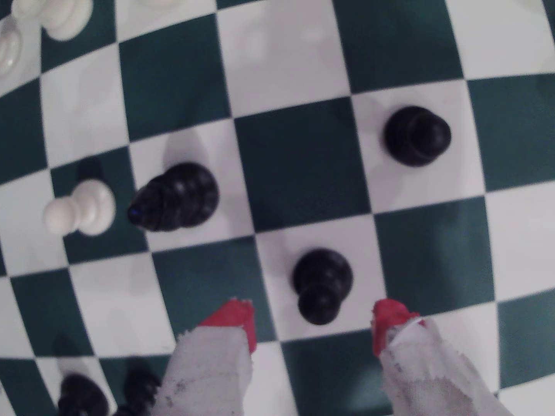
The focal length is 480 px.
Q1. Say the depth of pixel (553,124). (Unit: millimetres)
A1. About 131 millimetres from the camera.

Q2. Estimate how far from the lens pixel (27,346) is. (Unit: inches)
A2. Its depth is about 6.5 inches.

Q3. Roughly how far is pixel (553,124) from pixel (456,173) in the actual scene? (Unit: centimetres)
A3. roughly 3.9 centimetres

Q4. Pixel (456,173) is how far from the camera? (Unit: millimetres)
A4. Approximately 138 millimetres.

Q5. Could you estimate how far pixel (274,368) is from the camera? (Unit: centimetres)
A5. It's 15.3 centimetres away.

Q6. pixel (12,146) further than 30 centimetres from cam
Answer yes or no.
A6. no

